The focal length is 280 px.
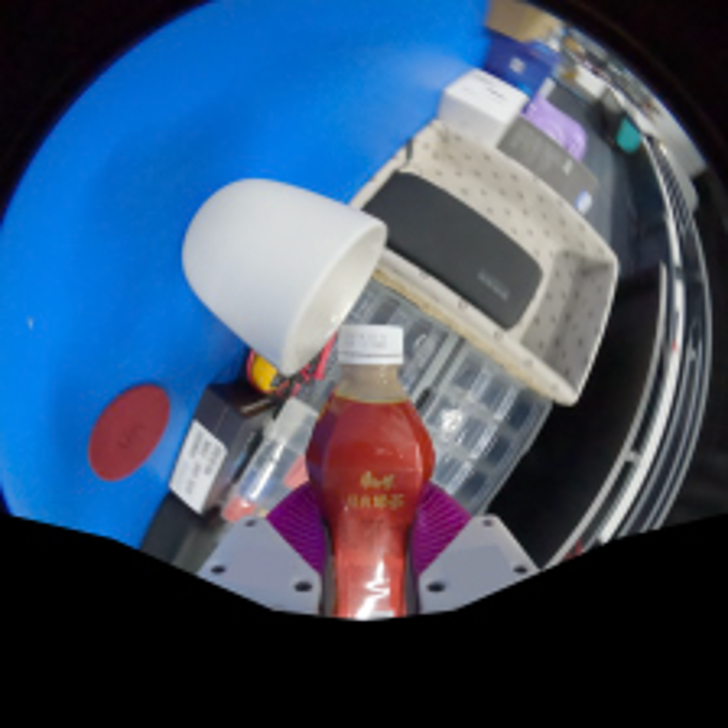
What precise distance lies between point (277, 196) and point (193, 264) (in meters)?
0.052

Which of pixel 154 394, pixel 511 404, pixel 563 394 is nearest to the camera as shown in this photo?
pixel 154 394

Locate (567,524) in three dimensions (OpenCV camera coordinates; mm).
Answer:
(257, 208, 242)

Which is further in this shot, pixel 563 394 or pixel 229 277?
pixel 563 394

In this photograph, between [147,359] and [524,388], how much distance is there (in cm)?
42.9

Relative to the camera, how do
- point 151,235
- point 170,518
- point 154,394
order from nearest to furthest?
point 151,235
point 154,394
point 170,518

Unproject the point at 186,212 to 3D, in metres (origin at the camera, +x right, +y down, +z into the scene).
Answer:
(-0.087, -0.072, 0.102)

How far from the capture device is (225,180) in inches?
4.32

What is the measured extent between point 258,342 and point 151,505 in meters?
0.270

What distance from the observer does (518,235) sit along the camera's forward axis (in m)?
0.357

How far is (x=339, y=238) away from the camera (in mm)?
96

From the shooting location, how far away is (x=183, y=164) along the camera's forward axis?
0.078 metres

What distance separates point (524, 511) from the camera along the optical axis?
34.0 cm

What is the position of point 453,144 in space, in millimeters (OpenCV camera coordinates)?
(128, -319, 307)

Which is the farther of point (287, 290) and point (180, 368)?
point (180, 368)

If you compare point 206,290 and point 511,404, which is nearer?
point 206,290

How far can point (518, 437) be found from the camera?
36.3 centimetres

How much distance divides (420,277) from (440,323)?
108mm

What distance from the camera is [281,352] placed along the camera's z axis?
0.108 meters

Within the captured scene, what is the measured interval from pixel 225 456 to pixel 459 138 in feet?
1.604

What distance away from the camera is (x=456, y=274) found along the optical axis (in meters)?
0.277

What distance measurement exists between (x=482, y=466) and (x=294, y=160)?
16.33 inches

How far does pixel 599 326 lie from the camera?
277 millimetres
